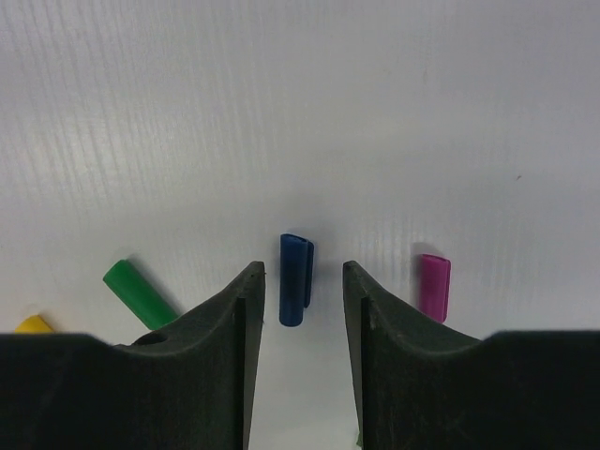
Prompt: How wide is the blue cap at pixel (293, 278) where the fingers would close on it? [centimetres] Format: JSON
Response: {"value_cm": 1.4}

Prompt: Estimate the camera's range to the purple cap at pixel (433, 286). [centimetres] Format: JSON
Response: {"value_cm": 16.3}

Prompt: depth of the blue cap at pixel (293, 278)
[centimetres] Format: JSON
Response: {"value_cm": 16.0}

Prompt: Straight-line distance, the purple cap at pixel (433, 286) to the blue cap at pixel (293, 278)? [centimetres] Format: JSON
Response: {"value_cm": 6.2}

